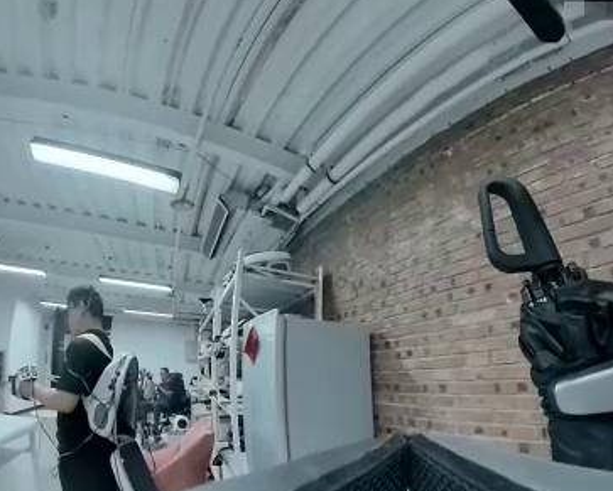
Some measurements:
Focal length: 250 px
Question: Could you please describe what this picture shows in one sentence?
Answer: A tilted view of an indoor workspace shows a brick wall, a tall pale cabinet beside white shelving, a person wearing a backpack on the left, and a black object with a looped handle on the right.

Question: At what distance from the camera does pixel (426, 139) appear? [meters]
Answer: 1.45 m.

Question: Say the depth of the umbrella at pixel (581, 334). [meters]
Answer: 0.10 m.

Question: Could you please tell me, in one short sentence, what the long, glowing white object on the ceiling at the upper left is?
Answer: It is a ceiling light.

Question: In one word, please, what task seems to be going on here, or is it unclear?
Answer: Unclear

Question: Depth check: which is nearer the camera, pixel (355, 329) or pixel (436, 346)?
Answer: Pixel (436, 346).

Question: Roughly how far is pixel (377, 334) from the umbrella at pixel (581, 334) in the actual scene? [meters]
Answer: 1.35 m.

